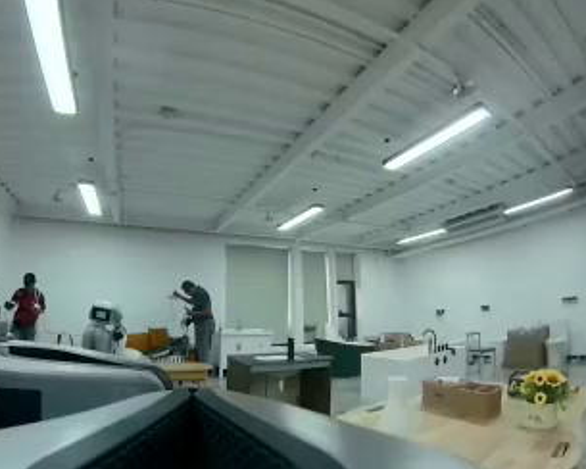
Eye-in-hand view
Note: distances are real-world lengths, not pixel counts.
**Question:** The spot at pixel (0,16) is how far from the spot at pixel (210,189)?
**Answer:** About 3.3 meters, straight-line.

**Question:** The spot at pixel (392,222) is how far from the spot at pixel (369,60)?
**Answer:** About 4.4 meters, straight-line.

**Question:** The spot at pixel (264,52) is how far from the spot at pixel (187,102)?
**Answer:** About 0.8 meters, straight-line.

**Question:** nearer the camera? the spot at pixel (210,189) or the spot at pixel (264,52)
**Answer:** The spot at pixel (264,52) is closest.

